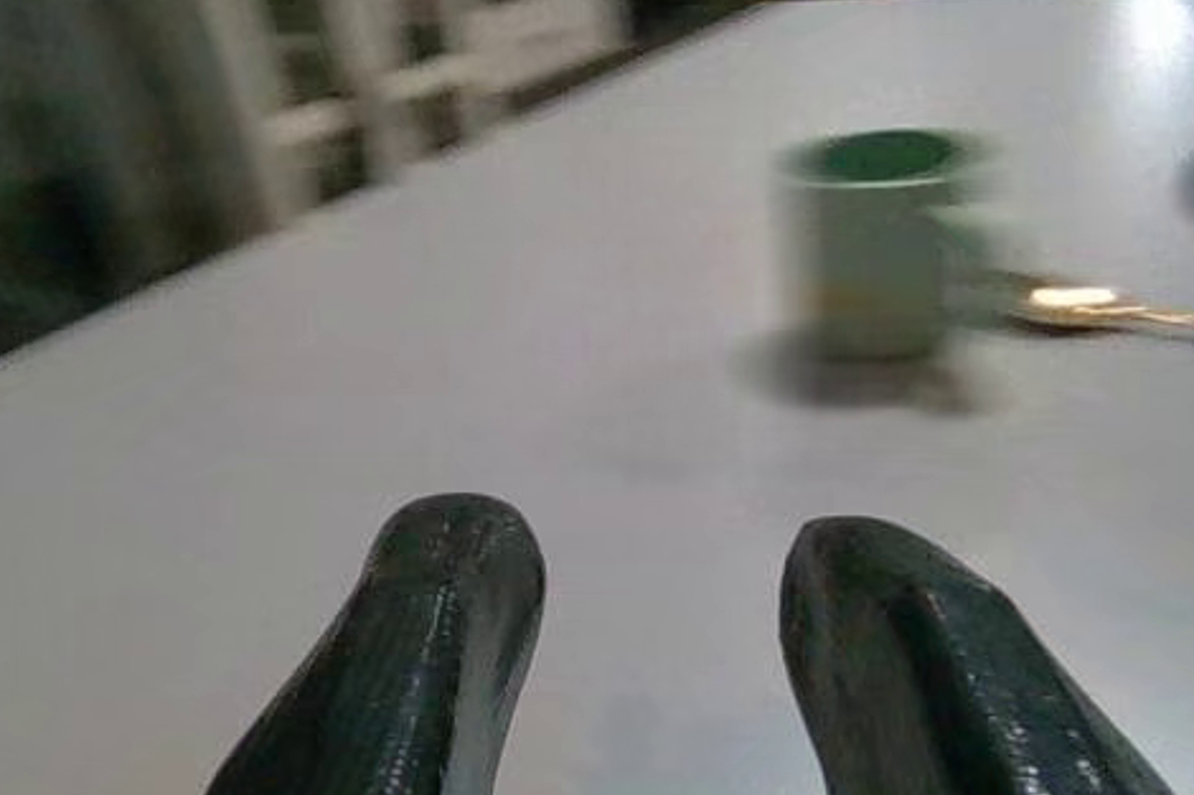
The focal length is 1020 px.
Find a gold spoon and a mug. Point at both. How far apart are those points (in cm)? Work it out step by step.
Gold spoon: pixel (1037, 300), depth ≈ 43.6 cm
Mug: pixel (847, 204), depth ≈ 42.6 cm
Difference in the image plane ≈ 9.3 cm
Depth difference = 43.6 − 42.6 = 1.0 cm
Straight-line distance = √(difference in the image plane² + depth difference²) = √(9.3² + 1.0²) = 9.4 cm
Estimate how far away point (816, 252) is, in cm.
44.6
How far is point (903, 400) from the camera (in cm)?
39.8
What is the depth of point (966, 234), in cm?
41.0
